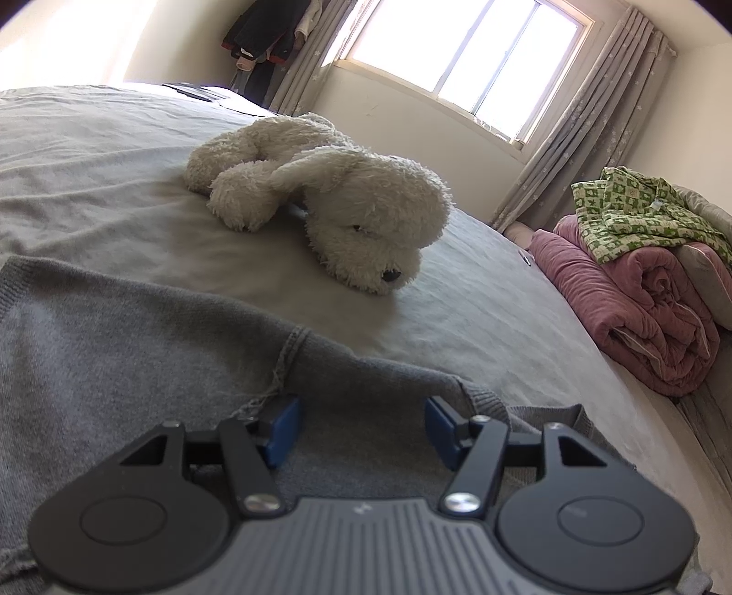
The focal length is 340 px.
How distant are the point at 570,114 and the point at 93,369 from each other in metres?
2.360

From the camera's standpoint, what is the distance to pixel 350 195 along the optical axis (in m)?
0.247

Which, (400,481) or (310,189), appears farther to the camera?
(310,189)

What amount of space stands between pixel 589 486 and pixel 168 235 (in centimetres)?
26.2

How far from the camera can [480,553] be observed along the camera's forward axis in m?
0.046

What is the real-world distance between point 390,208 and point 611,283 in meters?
0.701

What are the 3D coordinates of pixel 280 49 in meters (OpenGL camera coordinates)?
(-0.490, 1.659, -1.547)

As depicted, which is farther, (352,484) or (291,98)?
(291,98)

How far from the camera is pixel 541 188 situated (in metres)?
1.769

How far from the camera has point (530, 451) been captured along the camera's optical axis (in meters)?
0.088

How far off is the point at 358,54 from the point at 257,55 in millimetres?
713

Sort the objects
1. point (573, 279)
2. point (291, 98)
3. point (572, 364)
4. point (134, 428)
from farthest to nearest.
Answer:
point (291, 98), point (573, 279), point (572, 364), point (134, 428)

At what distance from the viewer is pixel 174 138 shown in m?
0.408

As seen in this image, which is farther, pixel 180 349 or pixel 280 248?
pixel 280 248

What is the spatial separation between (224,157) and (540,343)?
1.422 ft

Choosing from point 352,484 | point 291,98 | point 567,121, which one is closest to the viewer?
point 352,484

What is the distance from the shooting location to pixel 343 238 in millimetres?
267

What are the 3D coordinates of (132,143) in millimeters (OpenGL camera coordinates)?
(-289, 226, -318)

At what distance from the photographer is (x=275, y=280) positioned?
0.231 m

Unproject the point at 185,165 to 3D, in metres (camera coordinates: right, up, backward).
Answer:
(-0.203, 0.181, -0.328)

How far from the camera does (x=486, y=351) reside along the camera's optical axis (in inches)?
12.06

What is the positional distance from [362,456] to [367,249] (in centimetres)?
17.0

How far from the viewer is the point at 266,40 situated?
4.766ft
